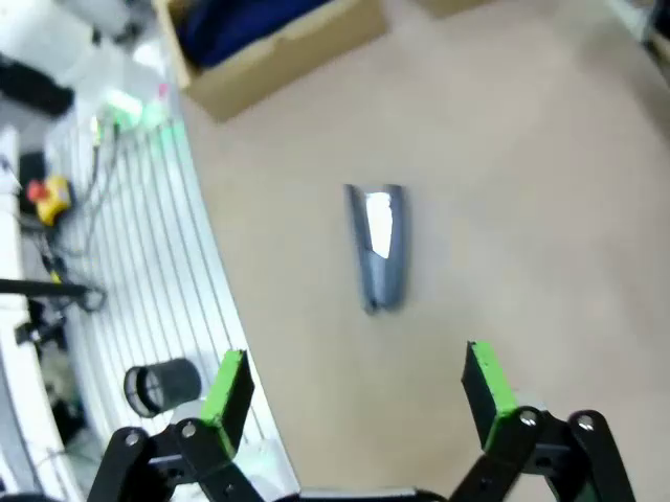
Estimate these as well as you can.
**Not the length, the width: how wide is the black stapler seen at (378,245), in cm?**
4.6 cm, roughly.

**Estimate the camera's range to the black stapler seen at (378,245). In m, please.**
0.341 m or so.

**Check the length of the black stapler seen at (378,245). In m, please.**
It comes to about 0.111 m.

